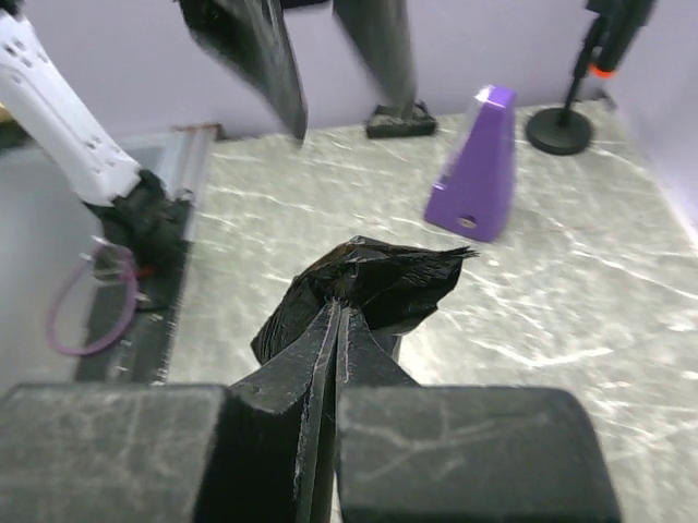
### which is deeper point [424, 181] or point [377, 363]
point [424, 181]

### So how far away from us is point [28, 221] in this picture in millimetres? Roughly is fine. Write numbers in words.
seven hundred five millimetres

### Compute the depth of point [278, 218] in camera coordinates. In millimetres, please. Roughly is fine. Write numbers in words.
six hundred sixty-five millimetres

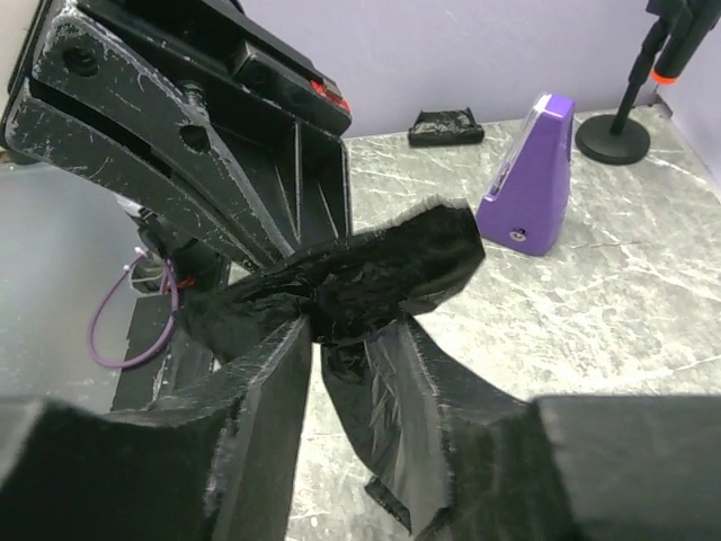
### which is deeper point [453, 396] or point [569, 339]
point [569, 339]

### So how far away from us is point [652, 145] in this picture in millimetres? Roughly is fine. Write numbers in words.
six hundred ninety-seven millimetres

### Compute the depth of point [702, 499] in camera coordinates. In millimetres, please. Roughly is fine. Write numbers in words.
twenty-nine millimetres

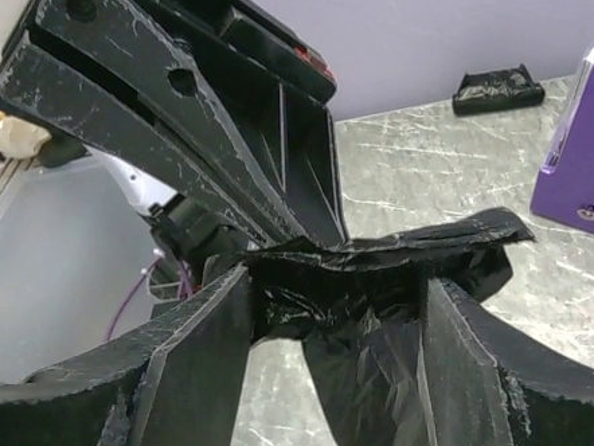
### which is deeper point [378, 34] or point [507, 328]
point [378, 34]

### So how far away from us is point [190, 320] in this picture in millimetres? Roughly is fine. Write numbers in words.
one hundred four millimetres

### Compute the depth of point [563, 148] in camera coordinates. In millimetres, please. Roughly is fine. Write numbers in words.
five hundred millimetres

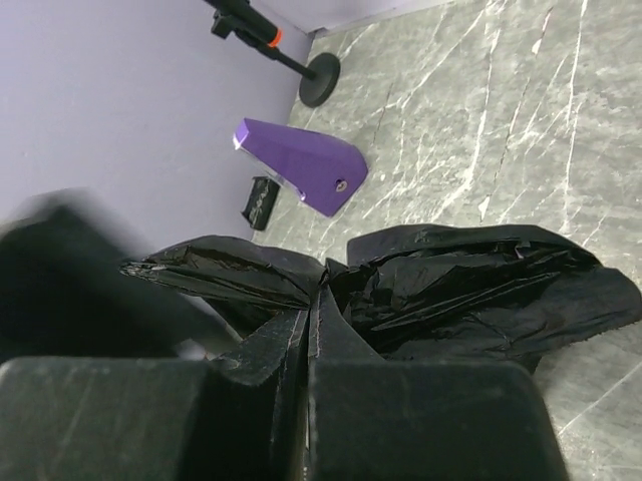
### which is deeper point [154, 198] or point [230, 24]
point [154, 198]

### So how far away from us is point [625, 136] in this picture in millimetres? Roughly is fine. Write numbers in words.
three hundred seventy-two millimetres

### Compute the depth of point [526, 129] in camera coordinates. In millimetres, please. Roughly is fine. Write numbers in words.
four hundred forty-eight millimetres

